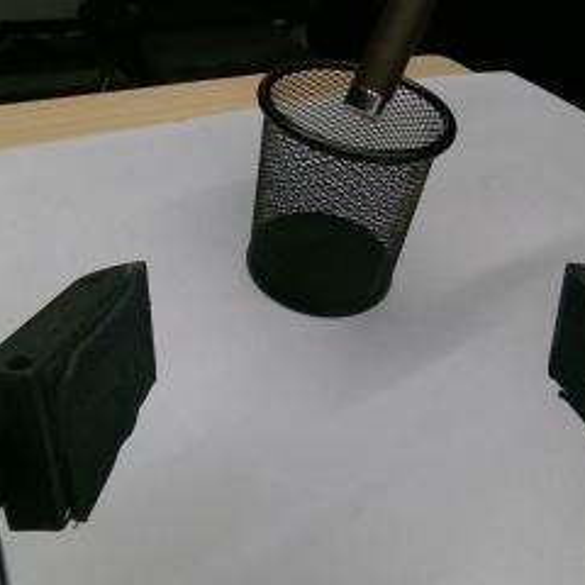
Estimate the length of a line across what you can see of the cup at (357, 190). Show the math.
Real span: about 7.7 cm
Edges: (256, 184), (421, 194)
Apparent span = sqrt((421 - 256)^2 + (194 - 184)^2) = 165 px
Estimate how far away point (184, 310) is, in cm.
26.4
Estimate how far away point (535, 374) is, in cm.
27.3
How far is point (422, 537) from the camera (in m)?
0.203
